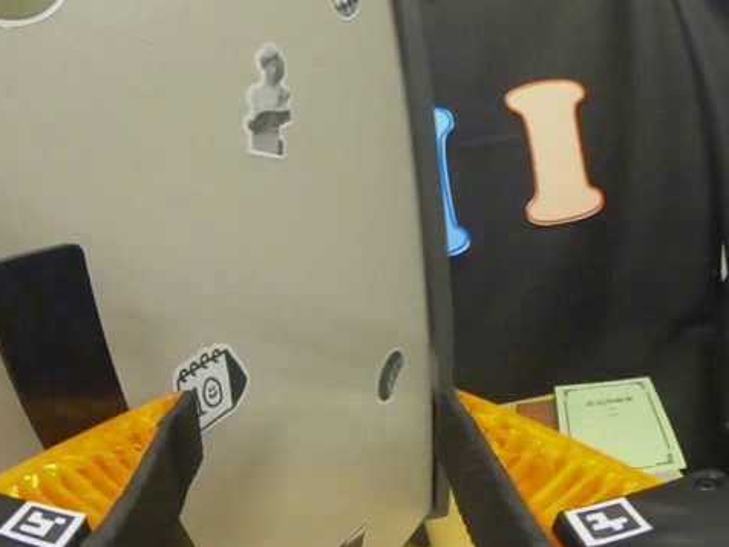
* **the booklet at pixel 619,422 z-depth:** 65.7 cm
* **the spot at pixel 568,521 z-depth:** 7.9 cm
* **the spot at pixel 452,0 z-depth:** 79.9 cm
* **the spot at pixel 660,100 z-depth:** 84.4 cm
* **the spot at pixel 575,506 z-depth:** 9.0 cm
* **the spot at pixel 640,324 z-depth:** 95.1 cm
